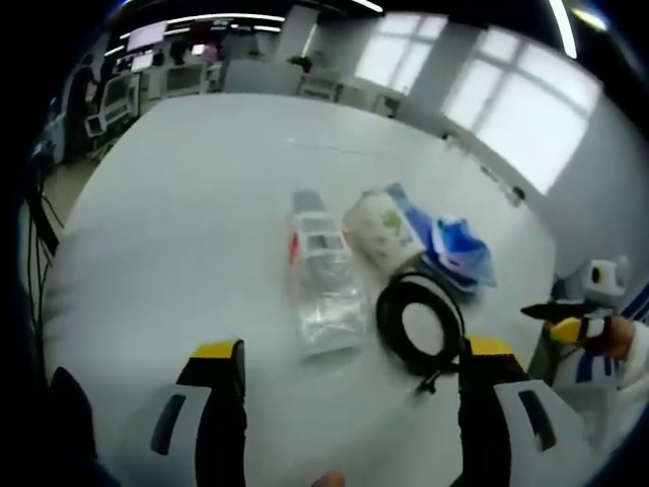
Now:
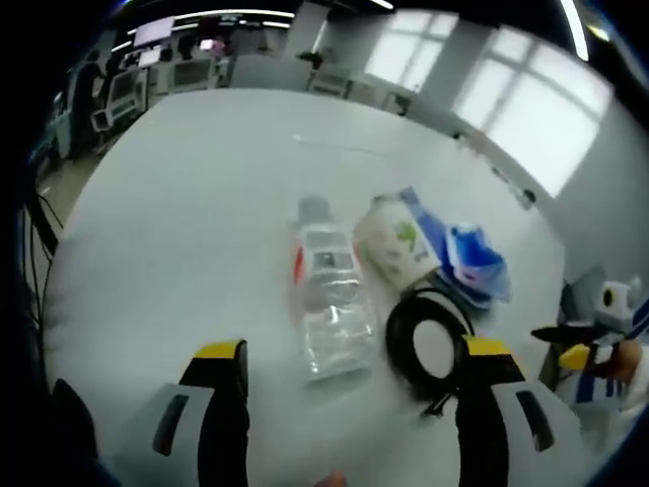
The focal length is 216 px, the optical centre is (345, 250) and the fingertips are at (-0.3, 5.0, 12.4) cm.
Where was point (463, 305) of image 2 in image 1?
[450, 290]
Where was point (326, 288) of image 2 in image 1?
[320, 266]
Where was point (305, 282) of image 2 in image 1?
[300, 262]
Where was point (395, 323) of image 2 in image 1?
[385, 306]
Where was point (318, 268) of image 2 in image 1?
[312, 248]
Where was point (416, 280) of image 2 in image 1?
[402, 264]
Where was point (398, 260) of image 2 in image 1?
[384, 245]
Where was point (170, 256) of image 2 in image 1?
[170, 248]
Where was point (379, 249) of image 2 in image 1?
[367, 236]
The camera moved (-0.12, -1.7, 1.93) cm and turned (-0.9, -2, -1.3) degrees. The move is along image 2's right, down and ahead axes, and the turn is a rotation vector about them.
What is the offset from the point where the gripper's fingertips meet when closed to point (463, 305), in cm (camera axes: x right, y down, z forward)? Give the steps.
Match in image 1: (450, 290)
Lens distortion: too large to triangulate
Estimated depth ~ 24.9 cm
Right of the camera ~ 15.7 cm
Down from the camera ~ 7.4 cm
From the fingertips = (right, down, depth) - fingertips = (15.7, 7.4, 24.9) - (-0.3, 5.0, 12.4) = (16.0, 2.4, 12.5) cm
Is that point where the fingertips would close? no
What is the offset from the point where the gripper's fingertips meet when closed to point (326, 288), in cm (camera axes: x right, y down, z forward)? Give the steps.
Match in image 1: (320, 266)
Lens distortion: small
Corrected for the turn = (320, 266) rotated by (0.9, 2, 1.3) degrees = (327, 262)
Parallax in y = 262 - 288 = -26 px
Pixels from centre = 262 - 250 = 12 px
Depth = (focal length * move down - pixels from centre * move ahead) / parallax = (216 * (-1.7) - 12 * 1.93) / (-26) = (-367.2 - 23.16) / (-26) = -390.36 / (-26) = 15.0 cm
Right of the camera = (x - centre x) * depth / focal length = (326 - 345) * 15.0 / 216 = -1.3 cm
Down from the camera = (y - centre y) * depth / focal length = (288 - 250) * 15.0 / 216 = 2.6 cm
From the fingertips = (right, down, depth) - fingertips = (-1.3, 2.6, 15.0) - (-0.3, 5.0, 12.4) = (-1.0, -2.4, 2.6) cm
Is that point where the fingertips would close? no
